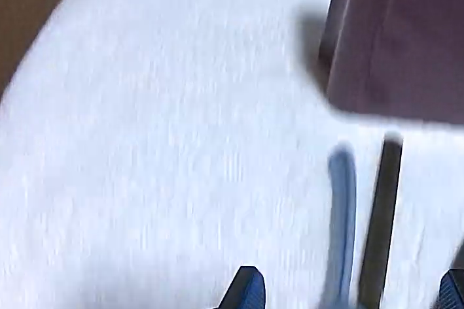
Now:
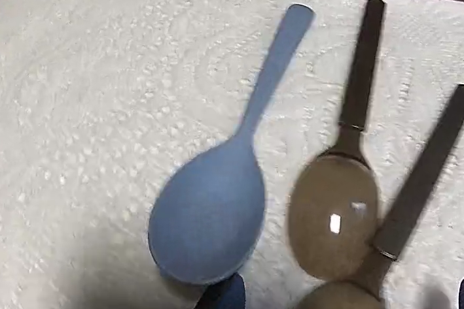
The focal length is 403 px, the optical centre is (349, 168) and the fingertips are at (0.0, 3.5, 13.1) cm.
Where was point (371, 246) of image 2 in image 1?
out of view
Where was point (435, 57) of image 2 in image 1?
[447, 203]
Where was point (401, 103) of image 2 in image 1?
[415, 258]
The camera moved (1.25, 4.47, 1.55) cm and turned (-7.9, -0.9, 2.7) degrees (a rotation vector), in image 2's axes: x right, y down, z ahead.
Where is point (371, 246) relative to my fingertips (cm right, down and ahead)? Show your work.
Same point in image 1: out of view, so can't triangulate
Estimated depth ≈ 13.6 cm
Right of the camera = (x - centre x) * depth / focal length = (371 - 349) * 13.6 / 403 = 0.7 cm
Down from the camera = (y - centre y) * depth / focal length = (246 - 168) * 13.6 / 403 = 2.6 cm
From the fingertips = (right, down, depth) - fingertips = (0.7, 2.6, 13.6) - (0.0, 3.5, 13.1) = (0.7, -0.9, 0.5) cm
Is that point where the fingertips would close? maybe
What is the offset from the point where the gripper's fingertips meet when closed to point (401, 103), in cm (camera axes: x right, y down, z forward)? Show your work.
Same point in image 1: (415, 258)
Lens distortion: small
With the camera's turn undone = (415, 258) rotated by (7.9, 0.9, -2.7) degrees = (423, 198)
Shift in y = 198 - 103 = 95 px
Pixels from centre = 198 - 168 = 30 px
Depth = (focal length * move down - pixels from centre * move ahead) / shift = (403 * 4.47 - 30 * 1.55) / 95 = (1801.41 - 46.5) / 95 = 1754.91 / 95 = 18.5 cm
Right of the camera = (x - centre x) * depth / focal length = (401 - 349) * 18.5 / 403 = 2.4 cm
Down from the camera = (y - centre y) * depth / focal length = (103 - 168) * 18.5 / 403 = -3.0 cm
From the fingertips = (right, down, depth) - fingertips = (2.4, -3.0, 18.5) - (0.0, 3.5, 13.1) = (2.4, -6.5, 5.4) cm
Is that point where the fingertips would close? no
